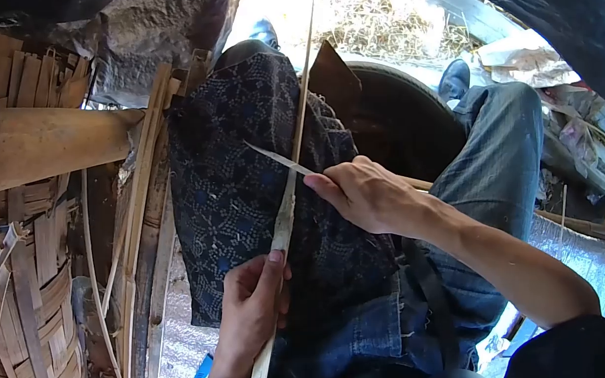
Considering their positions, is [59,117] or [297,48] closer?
[59,117]

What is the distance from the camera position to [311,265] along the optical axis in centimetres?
32.3

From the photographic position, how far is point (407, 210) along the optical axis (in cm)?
29.4

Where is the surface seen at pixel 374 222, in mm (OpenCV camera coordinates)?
(75, 35, 310)

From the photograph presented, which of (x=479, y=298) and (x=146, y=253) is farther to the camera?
(x=146, y=253)

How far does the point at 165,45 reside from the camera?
55.8cm

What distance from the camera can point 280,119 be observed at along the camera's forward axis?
13.85 inches

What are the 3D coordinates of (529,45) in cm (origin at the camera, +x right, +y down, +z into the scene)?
(78.5, -44.6, 72.0)

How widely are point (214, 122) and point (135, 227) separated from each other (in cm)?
25.3

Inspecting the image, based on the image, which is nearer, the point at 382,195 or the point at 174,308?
the point at 382,195

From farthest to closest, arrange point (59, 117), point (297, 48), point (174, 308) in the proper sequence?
point (297, 48), point (174, 308), point (59, 117)

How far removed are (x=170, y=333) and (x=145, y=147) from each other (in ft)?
1.194

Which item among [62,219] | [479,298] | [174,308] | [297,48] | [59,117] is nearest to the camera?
[59,117]

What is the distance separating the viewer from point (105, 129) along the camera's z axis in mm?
317

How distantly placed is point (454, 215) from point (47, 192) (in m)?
0.502

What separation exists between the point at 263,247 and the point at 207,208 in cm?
7.8

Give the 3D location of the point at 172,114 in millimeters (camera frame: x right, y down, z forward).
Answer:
(-166, -94, 355)

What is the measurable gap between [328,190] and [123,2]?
1.824ft

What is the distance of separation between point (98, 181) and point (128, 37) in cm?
32.9

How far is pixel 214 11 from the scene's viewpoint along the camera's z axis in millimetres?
467

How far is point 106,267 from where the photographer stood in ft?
1.677

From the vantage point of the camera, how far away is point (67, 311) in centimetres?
40.1

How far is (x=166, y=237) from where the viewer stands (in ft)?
1.512
